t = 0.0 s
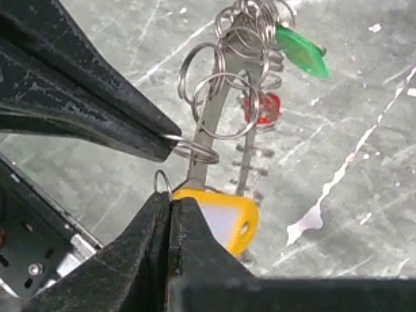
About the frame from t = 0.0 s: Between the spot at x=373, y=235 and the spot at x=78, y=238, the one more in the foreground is the spot at x=373, y=235.
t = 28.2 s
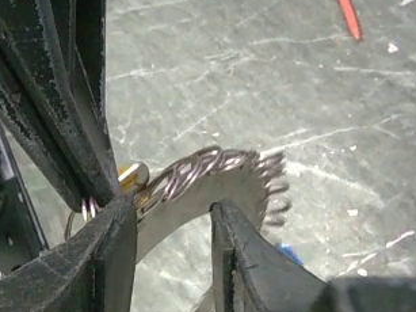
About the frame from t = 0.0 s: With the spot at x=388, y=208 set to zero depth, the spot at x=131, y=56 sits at 7.4 cm.
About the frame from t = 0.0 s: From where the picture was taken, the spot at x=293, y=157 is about 43.3 cm away.
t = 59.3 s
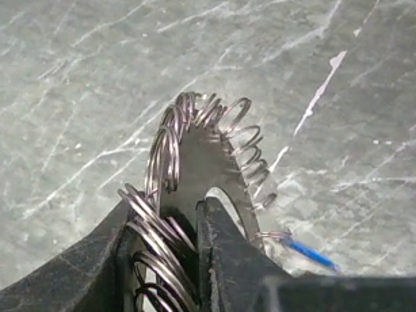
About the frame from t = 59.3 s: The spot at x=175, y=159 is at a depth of 14.4 cm.
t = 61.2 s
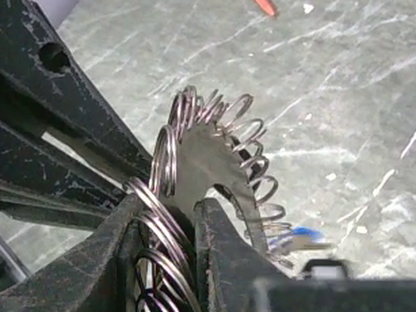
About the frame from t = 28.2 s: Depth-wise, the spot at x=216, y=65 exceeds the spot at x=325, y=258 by 11.9 cm.
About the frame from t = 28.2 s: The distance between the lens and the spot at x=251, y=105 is 59.3 cm.
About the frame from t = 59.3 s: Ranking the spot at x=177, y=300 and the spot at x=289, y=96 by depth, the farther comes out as the spot at x=289, y=96.
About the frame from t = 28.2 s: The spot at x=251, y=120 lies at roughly 58.5 cm from the camera.
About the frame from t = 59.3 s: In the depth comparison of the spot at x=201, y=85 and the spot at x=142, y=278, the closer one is the spot at x=142, y=278.
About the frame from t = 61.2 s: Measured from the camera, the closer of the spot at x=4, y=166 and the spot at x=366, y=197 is the spot at x=4, y=166.
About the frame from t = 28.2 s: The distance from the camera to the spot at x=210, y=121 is 59.1 cm.
